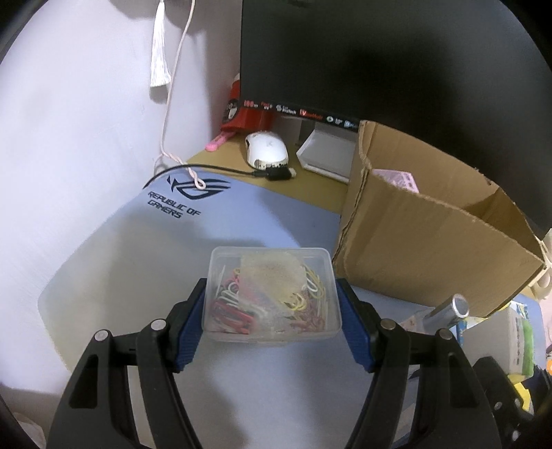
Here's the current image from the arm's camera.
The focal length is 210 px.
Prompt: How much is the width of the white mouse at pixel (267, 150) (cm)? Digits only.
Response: 6

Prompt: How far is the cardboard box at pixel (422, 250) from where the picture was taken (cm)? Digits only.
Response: 12

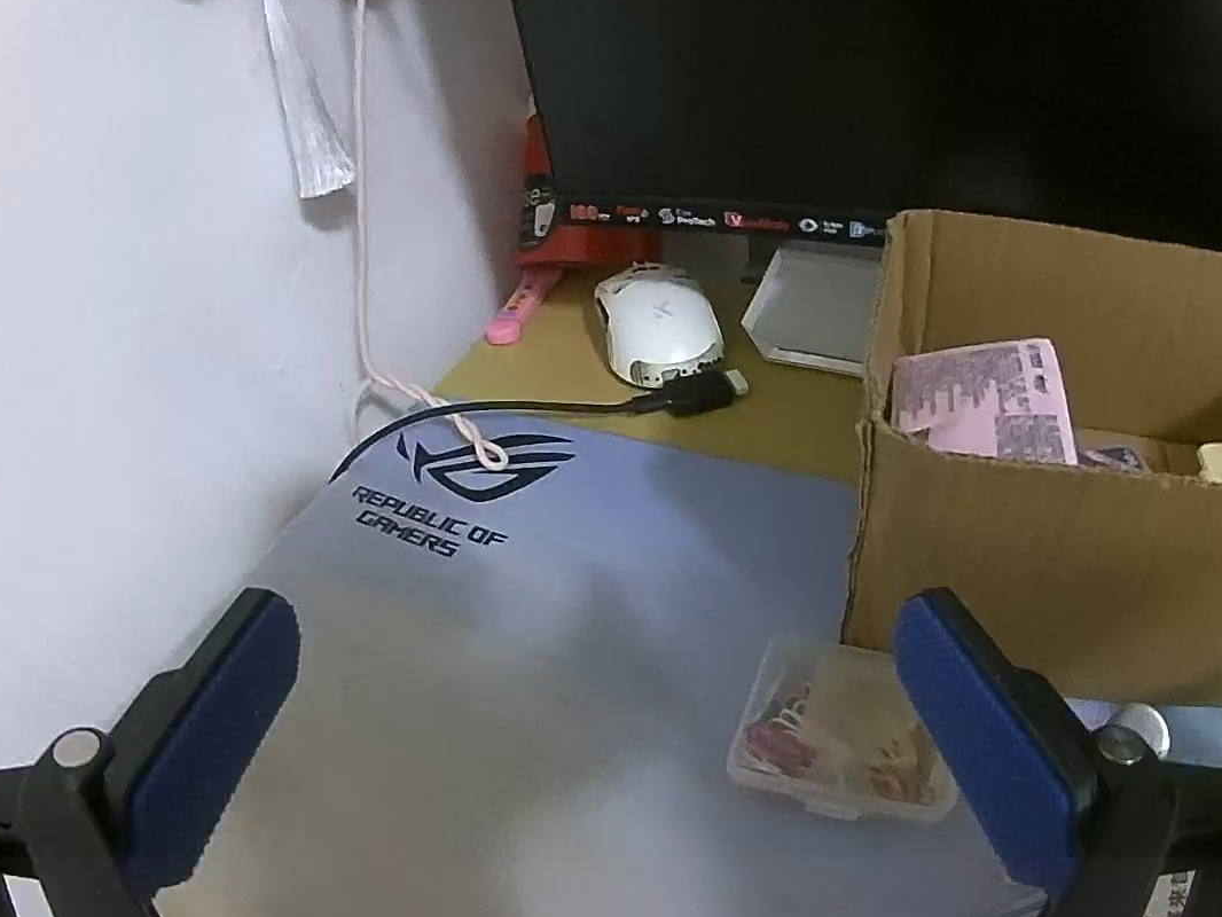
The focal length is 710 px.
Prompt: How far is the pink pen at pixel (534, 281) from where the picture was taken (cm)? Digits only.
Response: 49

